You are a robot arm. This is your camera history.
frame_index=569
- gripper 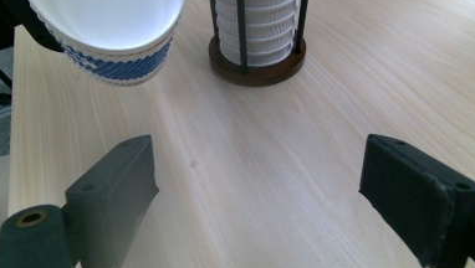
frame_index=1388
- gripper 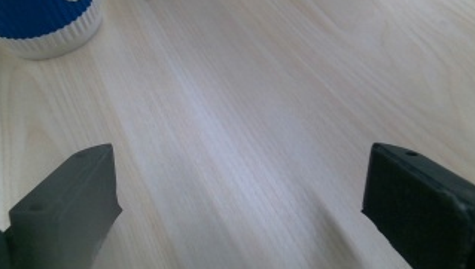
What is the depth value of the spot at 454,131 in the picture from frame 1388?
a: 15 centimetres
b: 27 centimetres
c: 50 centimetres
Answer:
a
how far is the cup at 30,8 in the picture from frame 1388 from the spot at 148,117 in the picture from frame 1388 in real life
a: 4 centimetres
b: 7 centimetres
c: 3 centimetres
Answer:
b
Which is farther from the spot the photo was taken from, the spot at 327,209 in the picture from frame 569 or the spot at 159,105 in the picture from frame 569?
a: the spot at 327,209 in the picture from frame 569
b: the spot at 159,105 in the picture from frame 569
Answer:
b
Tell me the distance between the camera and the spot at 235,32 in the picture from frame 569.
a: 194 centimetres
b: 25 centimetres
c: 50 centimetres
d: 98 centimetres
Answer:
b
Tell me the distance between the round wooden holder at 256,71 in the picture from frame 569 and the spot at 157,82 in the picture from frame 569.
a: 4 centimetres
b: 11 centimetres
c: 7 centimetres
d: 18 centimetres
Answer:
b
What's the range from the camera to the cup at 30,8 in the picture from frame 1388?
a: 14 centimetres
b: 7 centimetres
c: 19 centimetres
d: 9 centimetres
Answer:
a
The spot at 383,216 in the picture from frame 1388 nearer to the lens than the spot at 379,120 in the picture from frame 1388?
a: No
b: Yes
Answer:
b
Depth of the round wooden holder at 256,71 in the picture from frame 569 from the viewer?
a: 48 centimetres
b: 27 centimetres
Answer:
b
